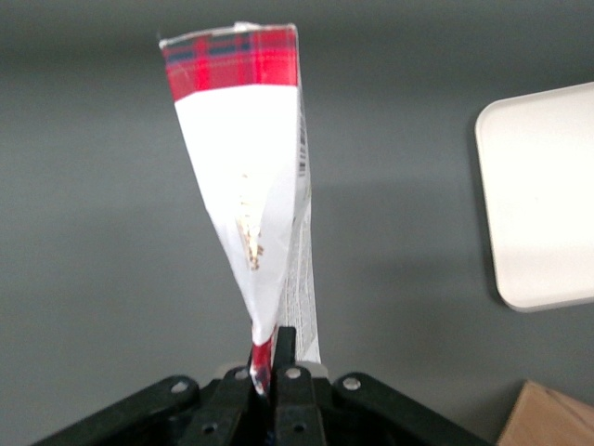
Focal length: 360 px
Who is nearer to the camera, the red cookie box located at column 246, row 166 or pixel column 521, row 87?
I'd say the red cookie box located at column 246, row 166.
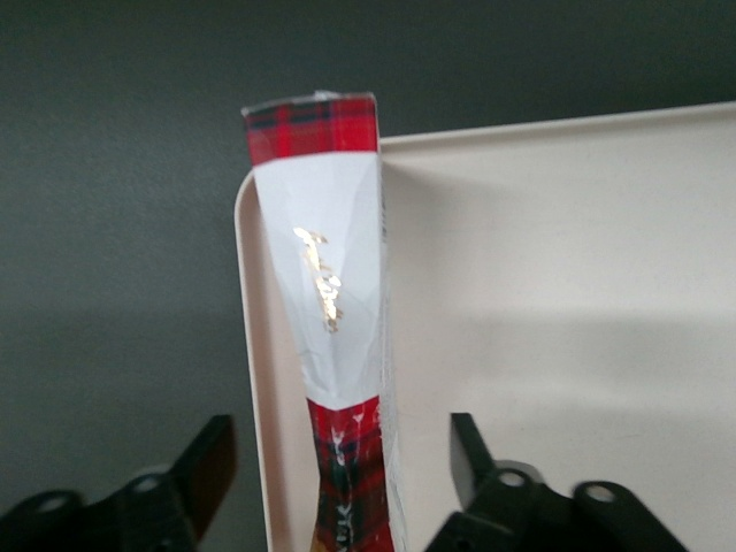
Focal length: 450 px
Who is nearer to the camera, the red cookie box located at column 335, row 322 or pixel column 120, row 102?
I'd say the red cookie box located at column 335, row 322.
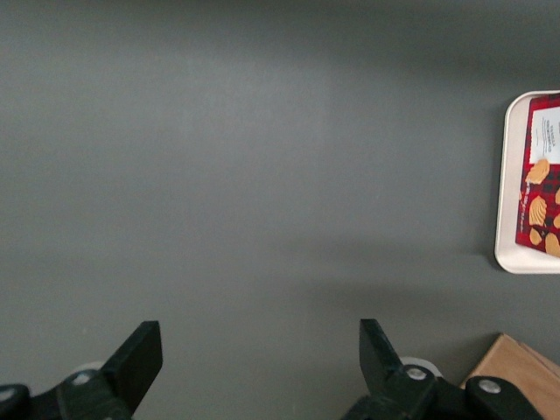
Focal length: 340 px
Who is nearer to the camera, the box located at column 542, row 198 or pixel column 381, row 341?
I'd say pixel column 381, row 341.
